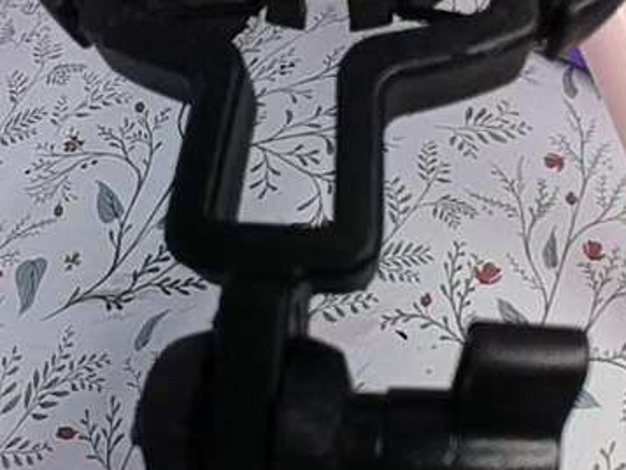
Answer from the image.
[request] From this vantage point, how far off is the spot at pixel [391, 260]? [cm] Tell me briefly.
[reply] The depth of the spot at pixel [391, 260] is 27.8 cm.
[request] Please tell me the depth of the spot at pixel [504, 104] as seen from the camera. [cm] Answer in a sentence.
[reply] The range from the camera to the spot at pixel [504, 104] is 32.8 cm.
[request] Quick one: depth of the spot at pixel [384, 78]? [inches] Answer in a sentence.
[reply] In this image, the depth of the spot at pixel [384, 78] is roughly 2.4 in.
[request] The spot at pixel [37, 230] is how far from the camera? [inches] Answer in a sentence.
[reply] The spot at pixel [37, 230] is at a depth of 12.2 in.
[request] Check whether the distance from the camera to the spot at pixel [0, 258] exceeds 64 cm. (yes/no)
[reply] no
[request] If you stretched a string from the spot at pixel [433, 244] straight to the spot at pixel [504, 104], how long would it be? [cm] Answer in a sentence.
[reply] The real-world distance between the spot at pixel [433, 244] and the spot at pixel [504, 104] is approximately 10.7 cm.
